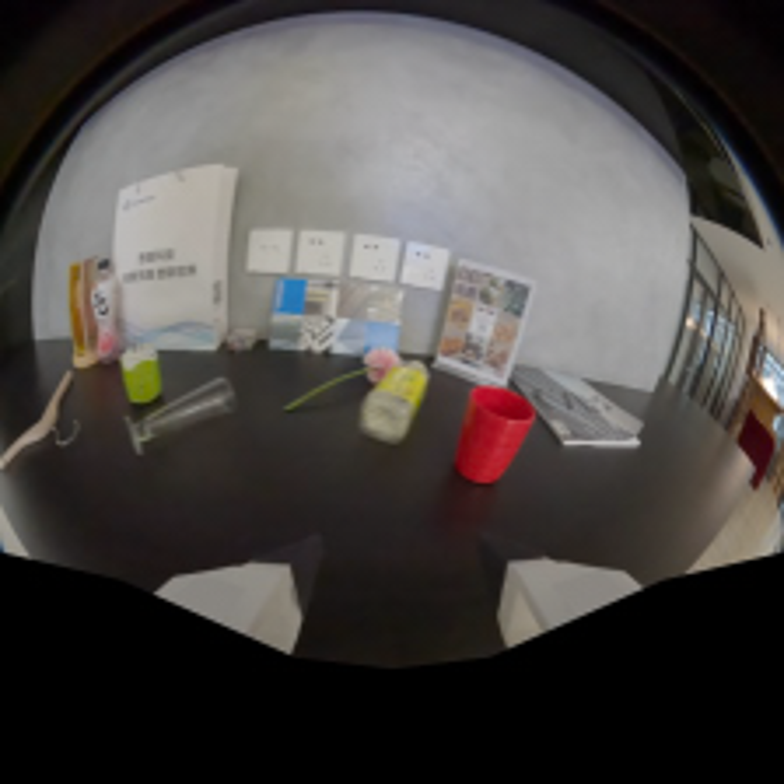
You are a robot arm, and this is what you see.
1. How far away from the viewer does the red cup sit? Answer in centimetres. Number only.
27.8
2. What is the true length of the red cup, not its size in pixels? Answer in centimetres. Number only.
10.1
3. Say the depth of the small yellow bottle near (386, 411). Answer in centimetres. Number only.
34.4
